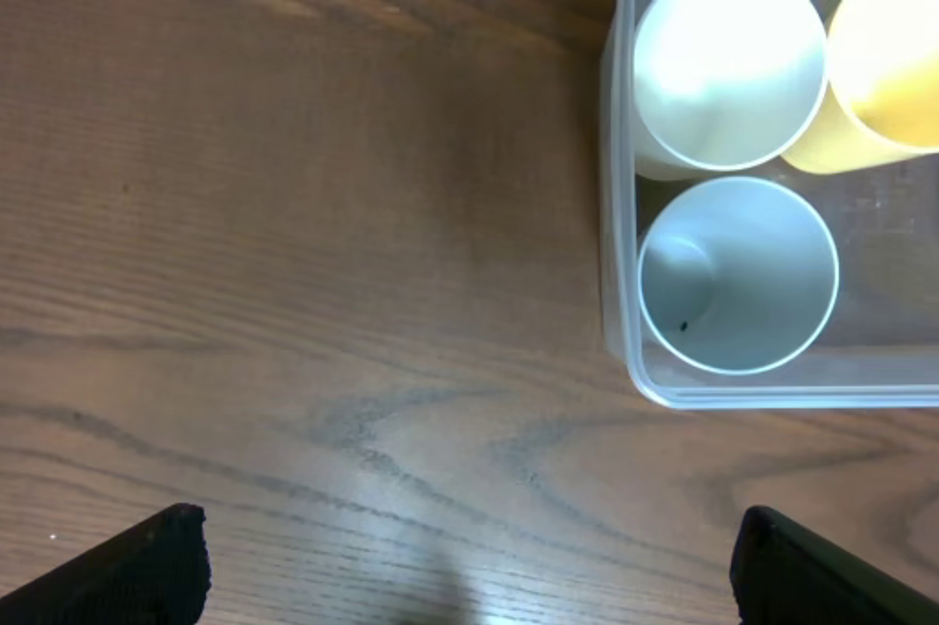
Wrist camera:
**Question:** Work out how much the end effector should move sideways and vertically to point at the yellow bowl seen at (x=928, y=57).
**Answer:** 19.2 centimetres right; 6.6 centimetres up

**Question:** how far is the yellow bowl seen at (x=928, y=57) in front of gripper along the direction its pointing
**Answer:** 19.5 centimetres

